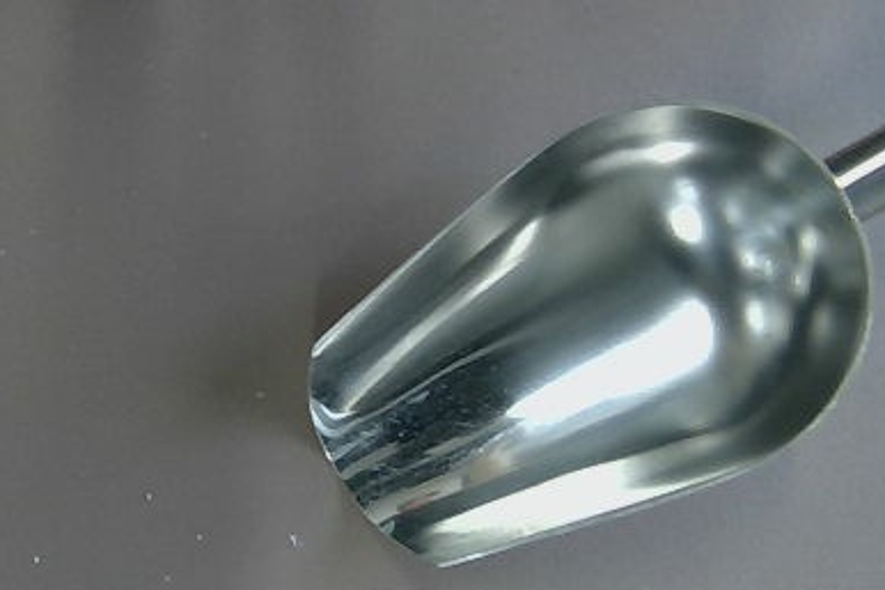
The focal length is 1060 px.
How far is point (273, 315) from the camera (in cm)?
30.8
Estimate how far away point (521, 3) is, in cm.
30.8
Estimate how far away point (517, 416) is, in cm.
29.0
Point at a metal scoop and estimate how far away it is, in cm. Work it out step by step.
Pixel: (640, 313)
Edges: (644, 108), (760, 457)
Apparent size = √((760 − 644)² + (457 − 108)²) = 368 px
Real size ≈ 9.4 cm
Distance from the camera = focal length × real size ÷ apparent size = 1060 × 9.4 ÷ 368 = 27.1 cm
